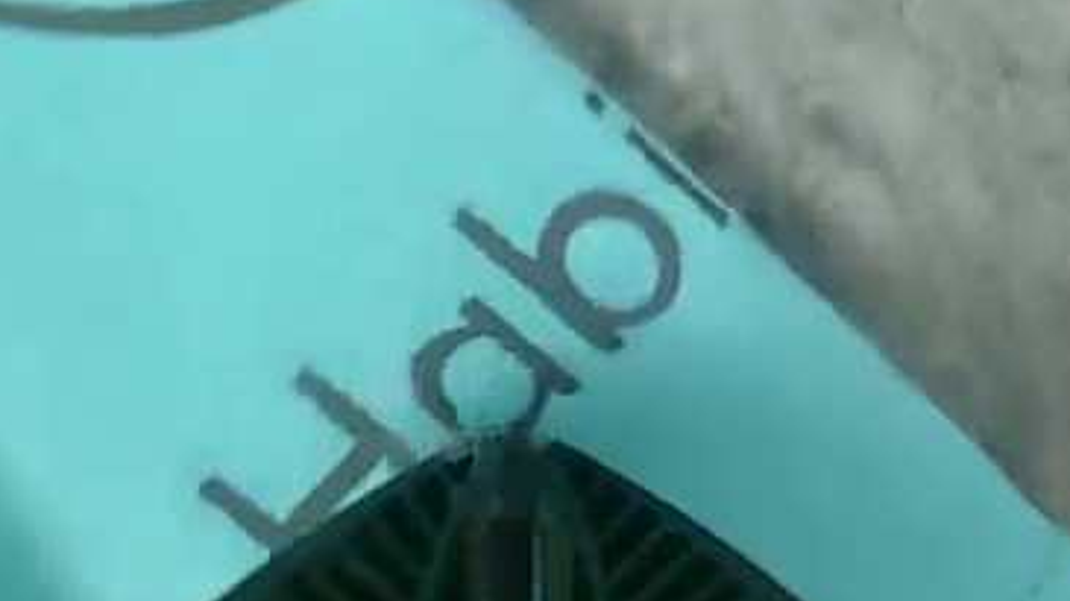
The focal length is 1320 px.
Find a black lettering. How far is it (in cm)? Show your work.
Position in the image: (543, 271)
Edge pixels: (536, 291), (620, 193)
Size in pixels = sqrt((620 - 536)^2 + (291 - 193)^2) = 129 px
Real size: about 1.3 cm
Depth = focal length * real size / size in pixels = 1320 * 1.3 / 129 = 13.3 cm
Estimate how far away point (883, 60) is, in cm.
13.1
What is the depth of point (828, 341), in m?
0.14
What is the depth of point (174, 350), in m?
0.13
